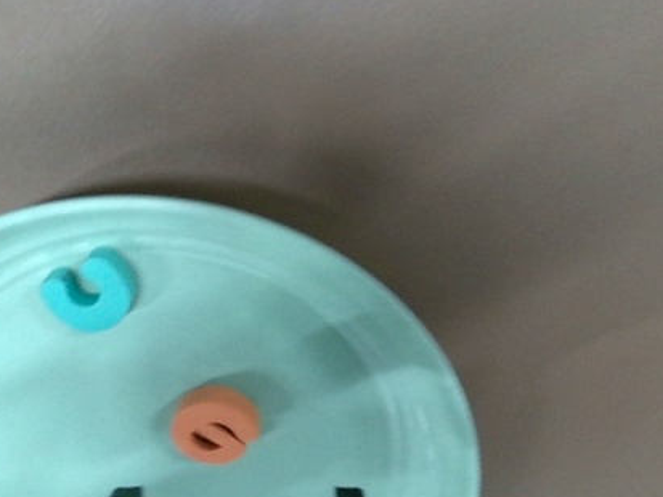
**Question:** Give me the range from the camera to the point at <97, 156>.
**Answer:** approximately 6.6 inches

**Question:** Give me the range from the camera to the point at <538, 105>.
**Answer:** approximately 7.1 inches

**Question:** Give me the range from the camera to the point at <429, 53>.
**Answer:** approximately 6.7 inches

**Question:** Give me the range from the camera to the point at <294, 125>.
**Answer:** approximately 6.8 inches

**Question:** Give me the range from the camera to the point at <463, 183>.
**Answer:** approximately 7.2 inches

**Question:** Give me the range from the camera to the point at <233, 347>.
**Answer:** approximately 7.2 inches

